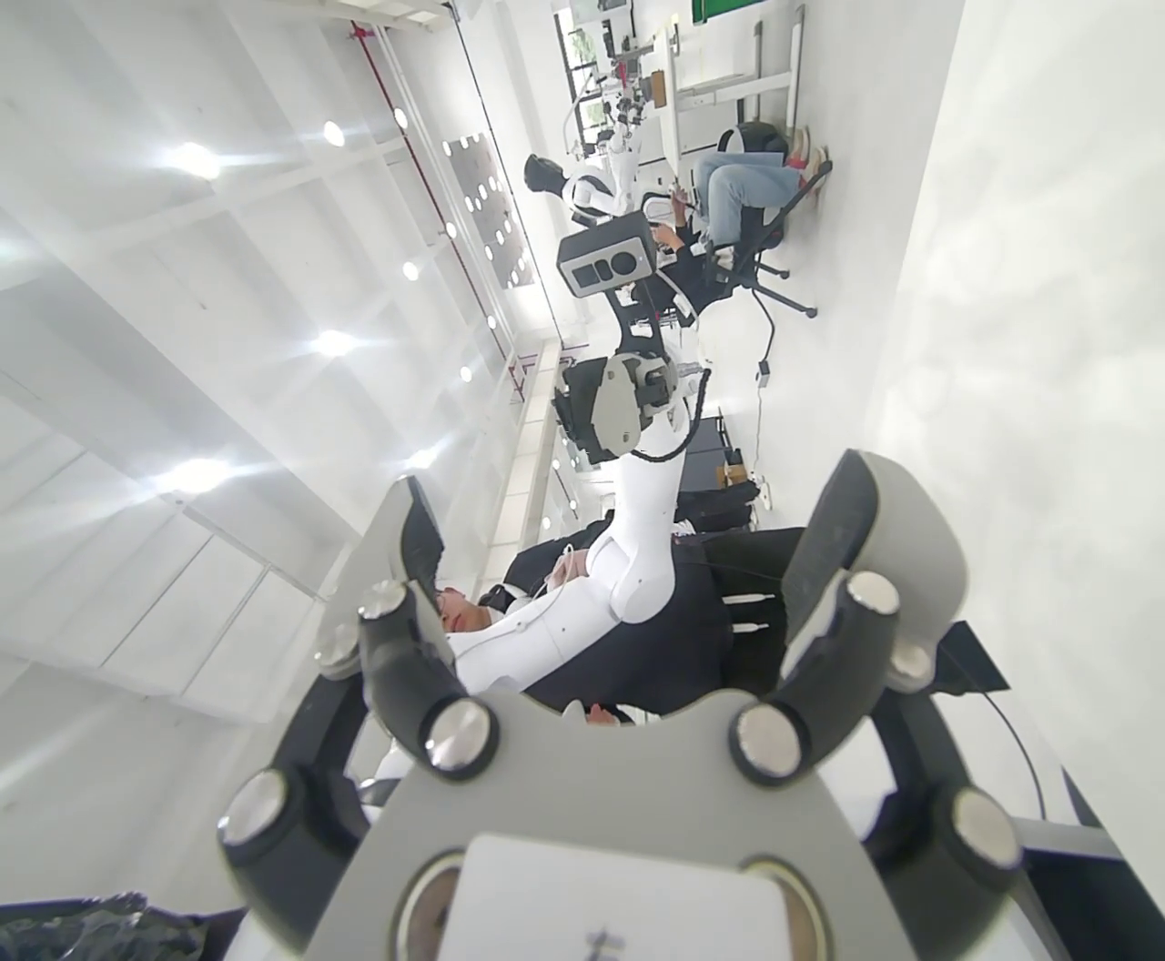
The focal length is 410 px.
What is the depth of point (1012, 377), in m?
0.263
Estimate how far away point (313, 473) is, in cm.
372.9
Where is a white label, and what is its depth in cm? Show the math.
Position in the image: (528, 899)
Edge pixels: (454, 897), (782, 897)
Size in the image = 782 - 454 = 328 px
True size ~ 3.6 cm
Depth = focal length * true size / size in the image = 410 * 3.6 / 328 = 4.5 cm
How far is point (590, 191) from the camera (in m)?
2.329
